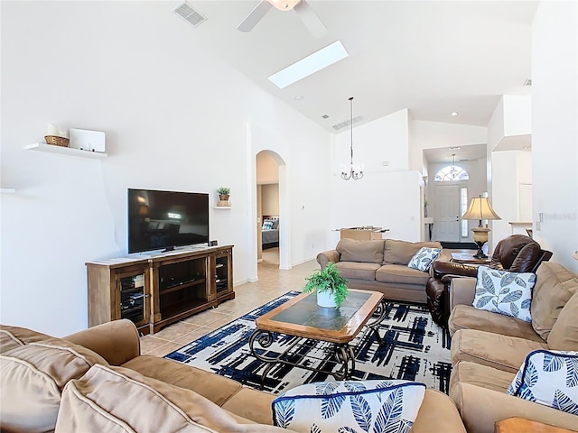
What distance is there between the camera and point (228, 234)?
5344 millimetres

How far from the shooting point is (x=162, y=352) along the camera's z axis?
2.95 metres

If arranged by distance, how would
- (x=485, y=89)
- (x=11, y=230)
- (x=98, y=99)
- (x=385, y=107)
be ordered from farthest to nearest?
1. (x=385, y=107)
2. (x=485, y=89)
3. (x=98, y=99)
4. (x=11, y=230)

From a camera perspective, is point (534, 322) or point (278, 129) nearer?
point (534, 322)

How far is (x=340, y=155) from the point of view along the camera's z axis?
31.6 feet

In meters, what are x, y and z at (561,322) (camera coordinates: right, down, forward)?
(1.56, 0.61, 1.81)

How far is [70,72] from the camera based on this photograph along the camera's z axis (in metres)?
3.11

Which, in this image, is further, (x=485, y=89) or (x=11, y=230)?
(x=485, y=89)

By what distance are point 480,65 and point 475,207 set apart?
9.29ft

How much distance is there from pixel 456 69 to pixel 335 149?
4312 millimetres

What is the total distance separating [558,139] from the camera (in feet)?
10.5

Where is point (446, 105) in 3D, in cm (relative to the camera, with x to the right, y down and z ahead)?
(383, -271, 765)

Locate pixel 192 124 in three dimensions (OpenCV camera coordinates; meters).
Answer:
(-1.40, -1.34, 4.57)

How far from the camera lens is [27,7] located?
9.16 feet

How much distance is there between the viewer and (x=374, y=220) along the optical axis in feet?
30.3

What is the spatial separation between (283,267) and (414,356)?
450 centimetres

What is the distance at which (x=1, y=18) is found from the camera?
264cm

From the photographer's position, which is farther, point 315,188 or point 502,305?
point 315,188

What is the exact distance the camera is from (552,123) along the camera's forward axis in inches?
132

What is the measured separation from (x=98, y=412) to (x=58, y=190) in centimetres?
305

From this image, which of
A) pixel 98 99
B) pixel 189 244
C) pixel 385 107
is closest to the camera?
pixel 98 99

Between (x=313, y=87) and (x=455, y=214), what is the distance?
912cm

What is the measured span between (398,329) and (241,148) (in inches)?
152
